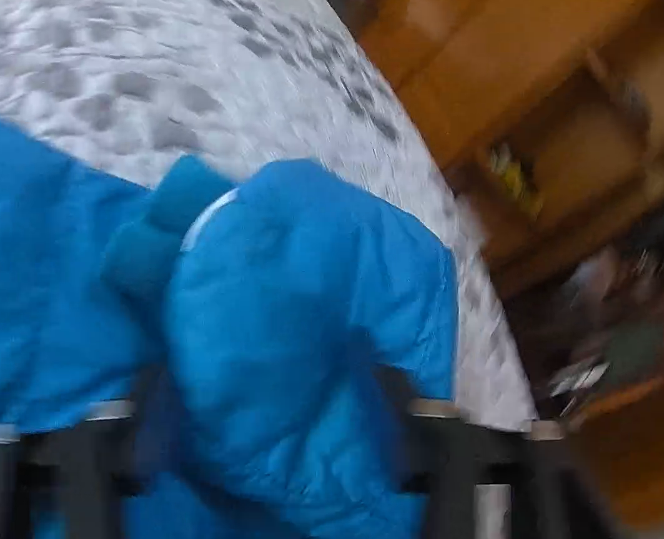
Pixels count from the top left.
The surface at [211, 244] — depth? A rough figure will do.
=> 10 cm
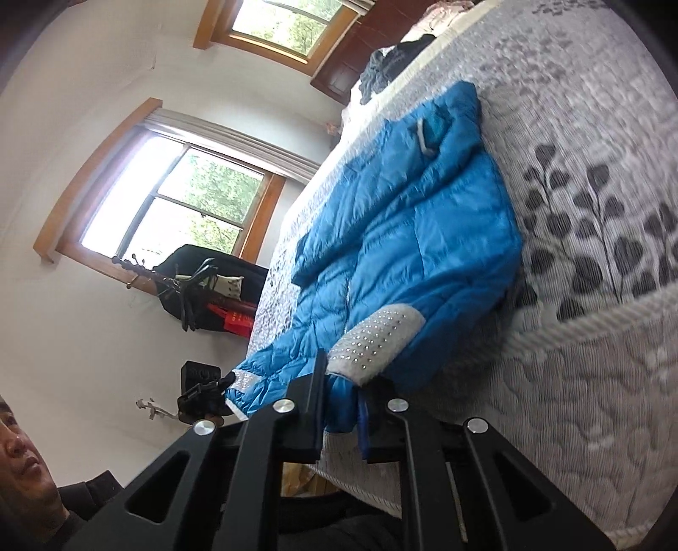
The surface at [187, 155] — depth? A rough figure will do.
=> 208 cm
